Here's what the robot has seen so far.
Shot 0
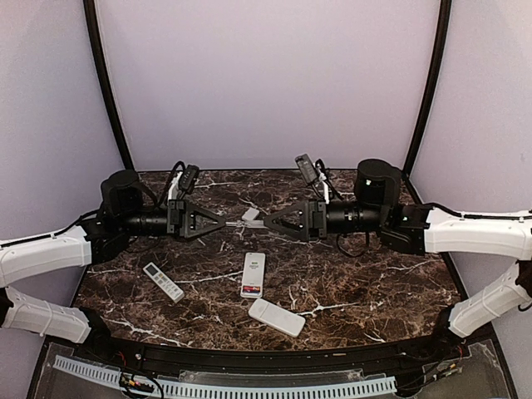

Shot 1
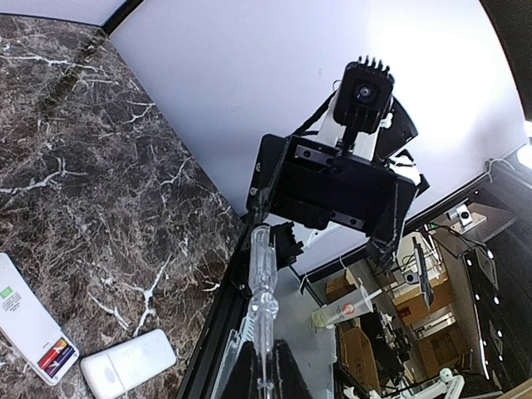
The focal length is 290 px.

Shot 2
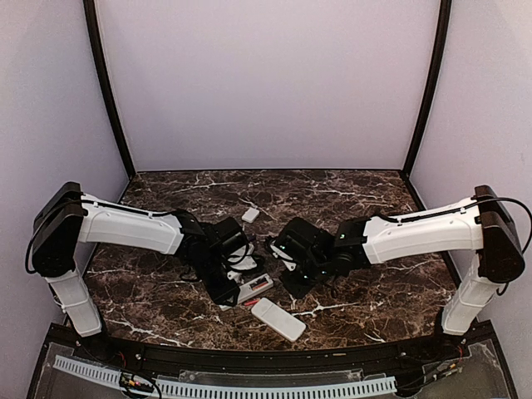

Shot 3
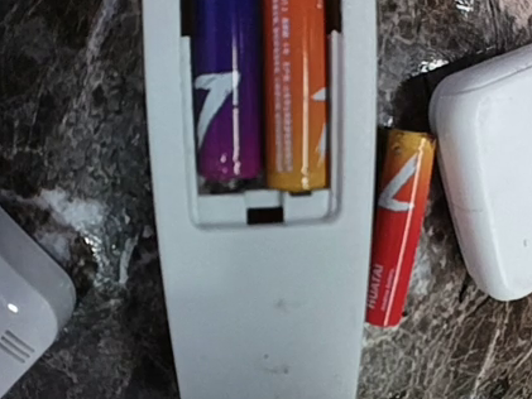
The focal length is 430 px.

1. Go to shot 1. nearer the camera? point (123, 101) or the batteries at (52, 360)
The batteries at (52, 360).
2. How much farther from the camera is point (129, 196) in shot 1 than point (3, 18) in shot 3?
37.6 centimetres.
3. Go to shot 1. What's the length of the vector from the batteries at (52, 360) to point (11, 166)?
24.0 centimetres.
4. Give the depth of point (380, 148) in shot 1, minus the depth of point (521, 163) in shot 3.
19.4 centimetres.
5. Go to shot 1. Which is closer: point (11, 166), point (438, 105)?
Point (11, 166).
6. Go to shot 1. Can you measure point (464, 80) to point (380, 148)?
62.4 centimetres.
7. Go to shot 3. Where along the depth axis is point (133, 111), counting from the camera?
8.3 centimetres.
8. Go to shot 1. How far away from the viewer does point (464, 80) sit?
60.1 centimetres.
